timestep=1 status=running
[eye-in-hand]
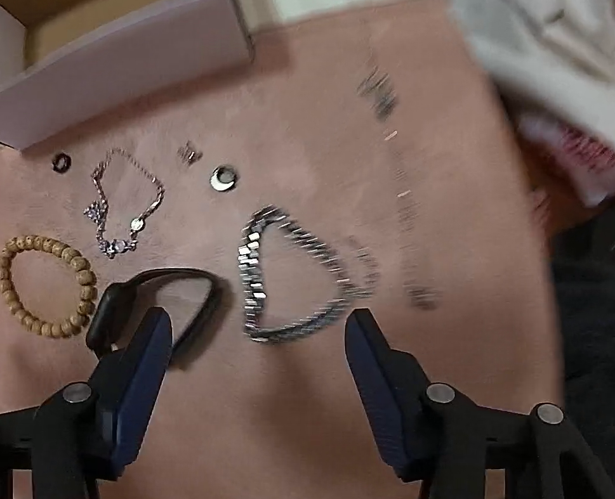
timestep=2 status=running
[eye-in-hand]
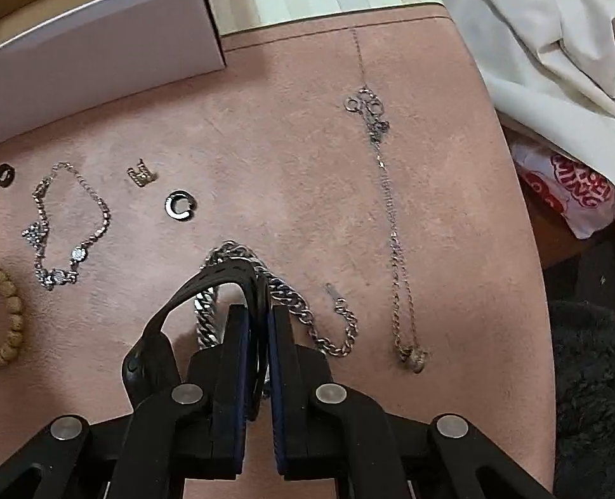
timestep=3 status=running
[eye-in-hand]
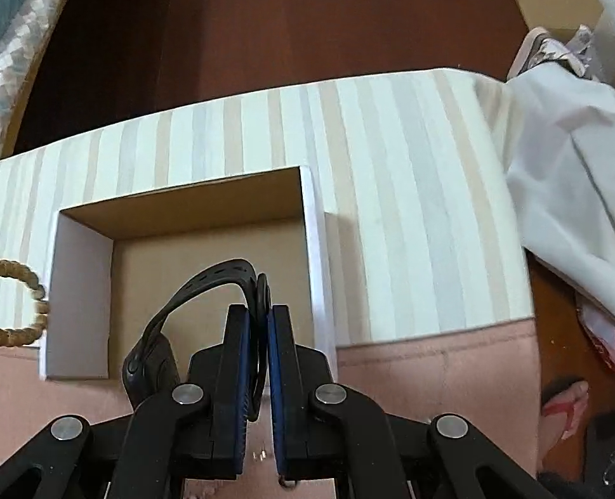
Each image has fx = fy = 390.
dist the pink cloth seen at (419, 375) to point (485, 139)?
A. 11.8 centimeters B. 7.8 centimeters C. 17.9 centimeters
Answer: C.
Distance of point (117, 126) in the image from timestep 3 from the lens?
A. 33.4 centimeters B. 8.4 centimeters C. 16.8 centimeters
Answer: A.
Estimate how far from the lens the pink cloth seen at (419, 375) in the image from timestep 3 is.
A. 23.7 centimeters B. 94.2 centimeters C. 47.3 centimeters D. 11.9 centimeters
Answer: A.
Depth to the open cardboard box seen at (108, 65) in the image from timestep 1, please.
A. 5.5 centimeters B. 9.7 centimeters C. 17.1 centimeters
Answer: C.
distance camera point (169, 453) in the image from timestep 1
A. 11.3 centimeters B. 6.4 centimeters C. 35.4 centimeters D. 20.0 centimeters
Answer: D.
